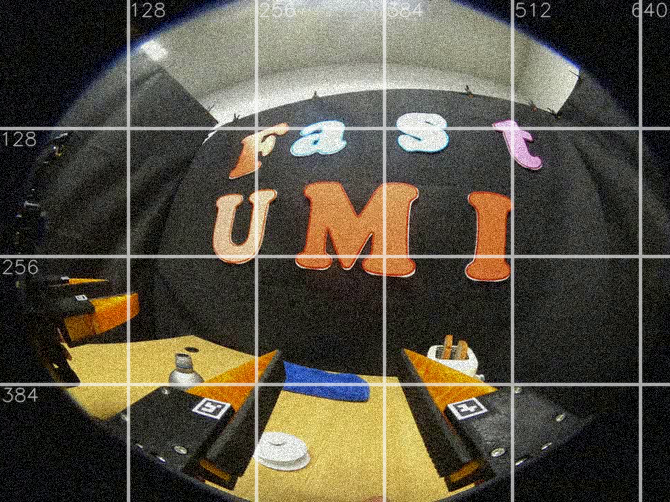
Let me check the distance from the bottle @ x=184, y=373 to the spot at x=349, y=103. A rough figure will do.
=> The vector from the bottle @ x=184, y=373 to the spot at x=349, y=103 has a length of 1212 millimeters.
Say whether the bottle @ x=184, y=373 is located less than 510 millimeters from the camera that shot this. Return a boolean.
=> True
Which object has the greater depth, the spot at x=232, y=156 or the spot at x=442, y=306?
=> Comparing how far the spot at x=232, y=156 and the spot at x=442, y=306 are from the camera, the farther is the spot at x=232, y=156.
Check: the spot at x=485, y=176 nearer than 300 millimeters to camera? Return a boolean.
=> False
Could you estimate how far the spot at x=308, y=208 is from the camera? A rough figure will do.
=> The camera is separated from the spot at x=308, y=208 by 746 millimeters.
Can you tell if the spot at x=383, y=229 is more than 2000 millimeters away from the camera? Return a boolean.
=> False
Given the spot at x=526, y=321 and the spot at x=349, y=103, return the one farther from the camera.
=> Of the spot at x=526, y=321 and the spot at x=349, y=103, the one farther from the camera is the spot at x=349, y=103.
